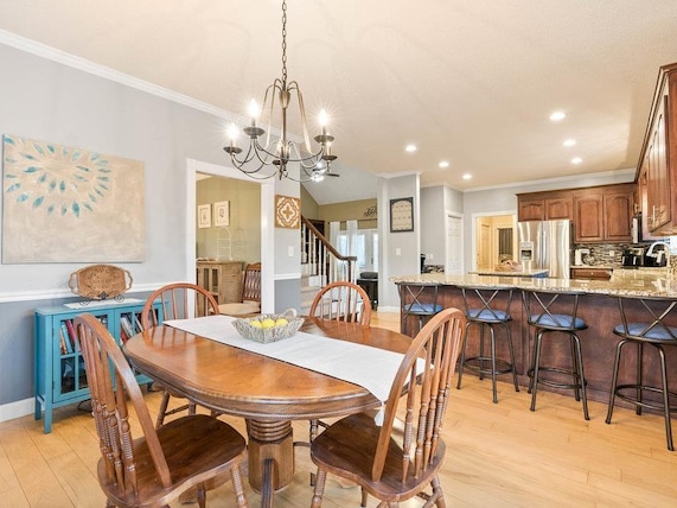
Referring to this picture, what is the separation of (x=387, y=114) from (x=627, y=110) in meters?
2.41

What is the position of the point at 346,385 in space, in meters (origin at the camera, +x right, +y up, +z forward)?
(0.03, -0.42, 1.16)

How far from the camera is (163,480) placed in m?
1.09

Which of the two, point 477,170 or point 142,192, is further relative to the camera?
point 477,170

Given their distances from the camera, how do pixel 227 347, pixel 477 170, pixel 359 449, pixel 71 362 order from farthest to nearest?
pixel 477 170, pixel 71 362, pixel 227 347, pixel 359 449

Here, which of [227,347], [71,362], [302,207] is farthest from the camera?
[302,207]

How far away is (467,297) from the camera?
3493 millimetres

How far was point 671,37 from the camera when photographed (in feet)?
7.99

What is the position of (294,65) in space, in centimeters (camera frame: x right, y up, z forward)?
(-34, 146, 285)

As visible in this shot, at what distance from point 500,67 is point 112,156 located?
3166 millimetres

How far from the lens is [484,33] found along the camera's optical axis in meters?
2.43

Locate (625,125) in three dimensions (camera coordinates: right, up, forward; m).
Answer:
(3.20, 1.43, 4.01)

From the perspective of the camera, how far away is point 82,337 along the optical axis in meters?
1.12

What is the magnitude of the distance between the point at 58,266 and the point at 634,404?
4179 millimetres

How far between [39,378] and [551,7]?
4.06 meters

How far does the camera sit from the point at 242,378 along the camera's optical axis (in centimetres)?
123

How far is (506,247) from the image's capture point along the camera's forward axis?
936 centimetres

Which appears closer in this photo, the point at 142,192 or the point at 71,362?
the point at 71,362

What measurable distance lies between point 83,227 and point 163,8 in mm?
1663

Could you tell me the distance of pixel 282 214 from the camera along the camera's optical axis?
4294 millimetres

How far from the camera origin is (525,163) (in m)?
5.72

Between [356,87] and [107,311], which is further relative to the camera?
[356,87]

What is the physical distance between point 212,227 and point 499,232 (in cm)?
702
